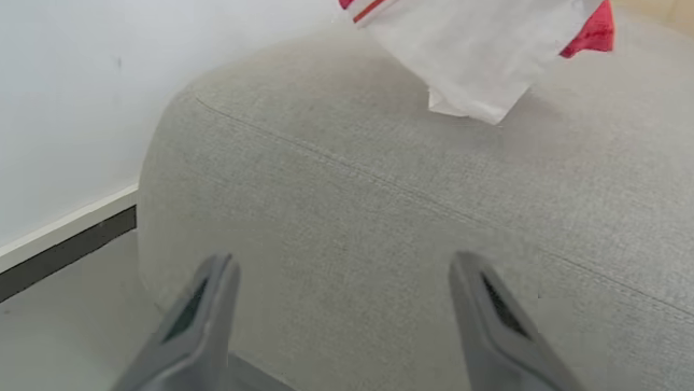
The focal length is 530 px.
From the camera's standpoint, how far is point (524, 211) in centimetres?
36.8

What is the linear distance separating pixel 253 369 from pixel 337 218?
0.199m

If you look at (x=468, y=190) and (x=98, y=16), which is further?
(x=98, y=16)

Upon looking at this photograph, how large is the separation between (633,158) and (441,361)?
0.223 m

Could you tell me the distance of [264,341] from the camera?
458 millimetres

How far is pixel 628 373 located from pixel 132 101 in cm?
64.0

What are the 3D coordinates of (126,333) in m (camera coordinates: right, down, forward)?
(-0.267, 0.167, 0.617)

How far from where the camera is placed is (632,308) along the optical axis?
0.332 m

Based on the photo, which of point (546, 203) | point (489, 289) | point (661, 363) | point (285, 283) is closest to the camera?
point (489, 289)

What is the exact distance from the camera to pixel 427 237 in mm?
370

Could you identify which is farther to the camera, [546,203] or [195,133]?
[195,133]

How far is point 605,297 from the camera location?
33.7cm

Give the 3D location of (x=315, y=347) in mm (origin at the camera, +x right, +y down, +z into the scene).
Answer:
(-26, 126, 428)

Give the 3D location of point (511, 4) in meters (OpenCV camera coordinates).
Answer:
(0.099, -0.115, 0.324)

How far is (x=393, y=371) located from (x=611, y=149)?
24.9 cm

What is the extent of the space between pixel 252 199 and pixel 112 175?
0.391 metres

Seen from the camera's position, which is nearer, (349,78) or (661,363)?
(661,363)

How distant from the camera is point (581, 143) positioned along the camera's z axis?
43.1cm

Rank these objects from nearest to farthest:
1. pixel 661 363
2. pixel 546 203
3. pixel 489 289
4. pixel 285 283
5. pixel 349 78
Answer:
pixel 489 289, pixel 661 363, pixel 546 203, pixel 285 283, pixel 349 78

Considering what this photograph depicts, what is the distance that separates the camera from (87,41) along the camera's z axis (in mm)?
602

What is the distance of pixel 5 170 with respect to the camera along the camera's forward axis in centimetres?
56.8

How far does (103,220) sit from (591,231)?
0.619 m

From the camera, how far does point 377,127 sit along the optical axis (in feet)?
1.366
